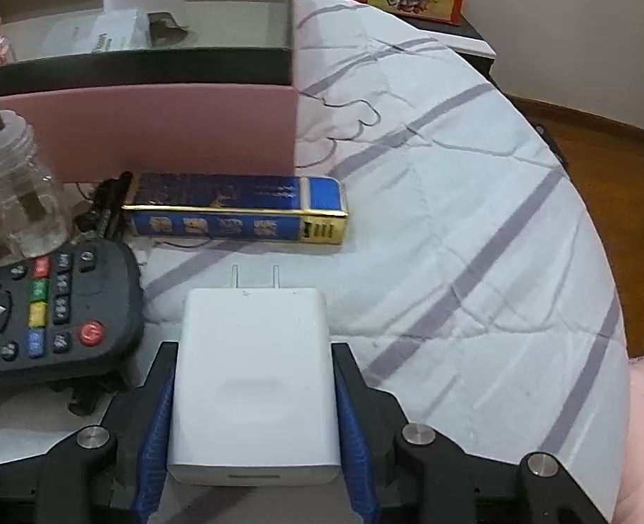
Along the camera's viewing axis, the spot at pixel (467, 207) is 17.6 centimeters out.
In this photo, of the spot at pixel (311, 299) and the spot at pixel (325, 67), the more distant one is the spot at pixel (325, 67).
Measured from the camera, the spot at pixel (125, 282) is 11.2 centimeters away.
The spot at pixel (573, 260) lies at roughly 16.6 centimeters from the camera.
